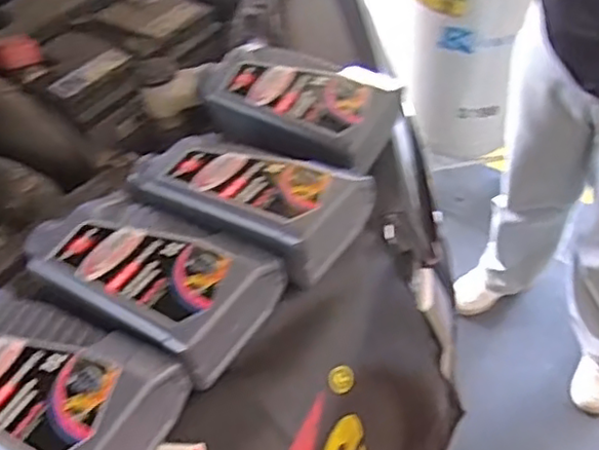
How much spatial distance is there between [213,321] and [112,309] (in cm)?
8.6

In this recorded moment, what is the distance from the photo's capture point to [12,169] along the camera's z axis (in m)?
0.710

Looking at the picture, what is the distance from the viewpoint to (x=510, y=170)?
54.69 inches

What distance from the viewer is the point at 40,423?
0.459m

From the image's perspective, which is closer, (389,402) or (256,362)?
(256,362)

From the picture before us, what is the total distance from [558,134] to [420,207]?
0.524 meters

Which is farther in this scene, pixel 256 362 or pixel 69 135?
pixel 69 135

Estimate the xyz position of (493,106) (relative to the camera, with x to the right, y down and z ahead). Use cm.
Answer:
(54.2, -33.0, 185.2)

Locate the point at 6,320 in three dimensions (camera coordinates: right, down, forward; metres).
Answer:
(-0.236, 0.077, 0.547)

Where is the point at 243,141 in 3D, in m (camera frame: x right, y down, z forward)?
(-0.058, -0.087, 0.700)

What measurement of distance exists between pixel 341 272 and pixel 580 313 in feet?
3.722

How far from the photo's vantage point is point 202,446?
1.671 feet

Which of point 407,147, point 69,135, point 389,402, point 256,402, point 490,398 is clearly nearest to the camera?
point 256,402

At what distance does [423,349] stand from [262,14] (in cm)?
47.7

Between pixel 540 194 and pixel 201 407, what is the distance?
1.073 m

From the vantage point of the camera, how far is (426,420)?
72.4cm

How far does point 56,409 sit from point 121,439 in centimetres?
4.9

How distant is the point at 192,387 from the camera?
0.513 meters

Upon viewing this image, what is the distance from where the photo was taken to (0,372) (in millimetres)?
494

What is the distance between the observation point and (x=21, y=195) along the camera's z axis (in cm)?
68.9

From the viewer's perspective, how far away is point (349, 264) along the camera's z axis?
0.620 meters

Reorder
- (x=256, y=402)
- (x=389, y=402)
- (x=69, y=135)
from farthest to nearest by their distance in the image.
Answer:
(x=69, y=135) > (x=389, y=402) > (x=256, y=402)

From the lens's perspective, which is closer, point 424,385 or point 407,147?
point 424,385
